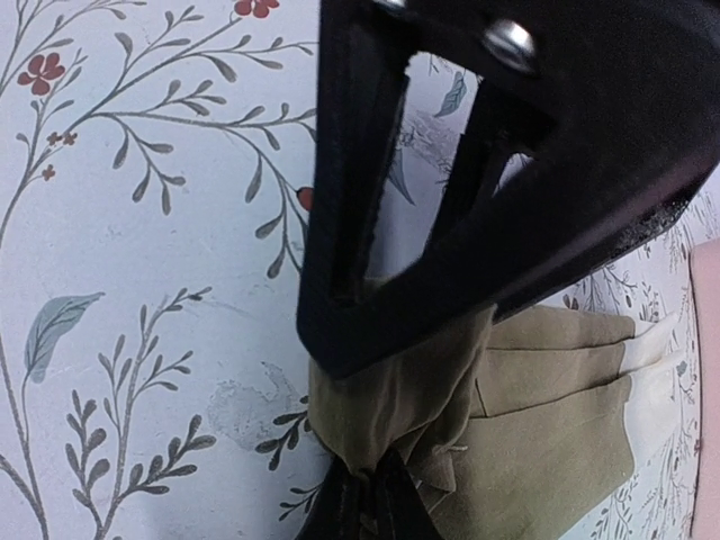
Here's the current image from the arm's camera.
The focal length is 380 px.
From the lens, pixel column 181, row 375 is about 0.083 meters away.
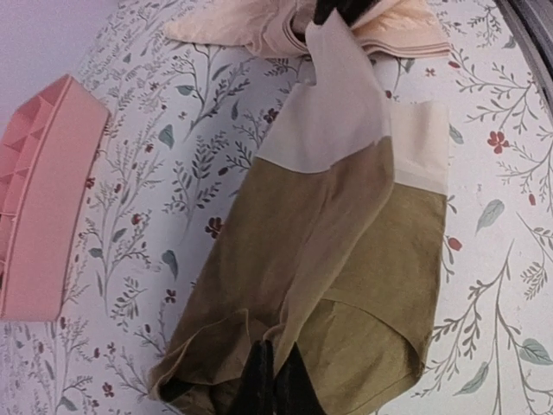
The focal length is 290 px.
From the lens, pixel column 270, row 83 is about 0.258 meters away.
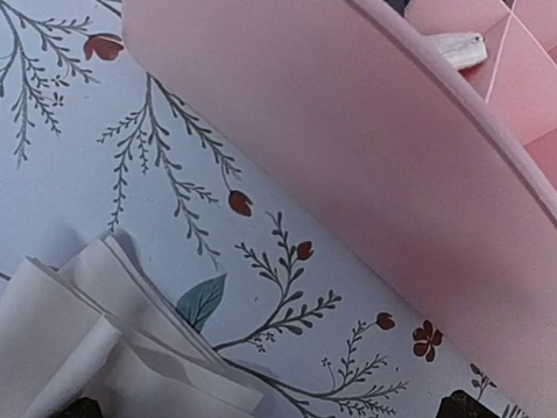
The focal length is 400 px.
From the lens, pixel column 369, row 171 is about 0.102 meters away.
